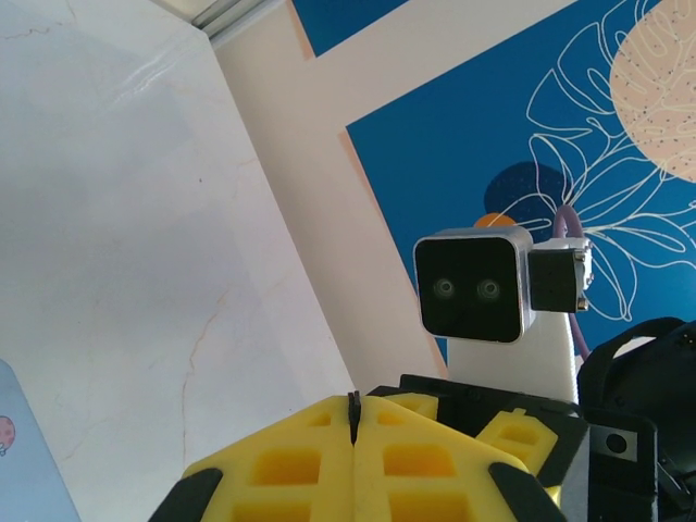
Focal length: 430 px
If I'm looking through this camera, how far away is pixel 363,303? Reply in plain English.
Close to 65.0 centimetres.
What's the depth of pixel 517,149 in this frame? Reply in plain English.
Somewhere near 55.9 centimetres.
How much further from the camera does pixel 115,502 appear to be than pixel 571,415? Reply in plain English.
I'd say 13.0 centimetres.
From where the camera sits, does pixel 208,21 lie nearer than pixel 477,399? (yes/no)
no
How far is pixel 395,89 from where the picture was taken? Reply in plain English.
Depth: 59.9 centimetres.
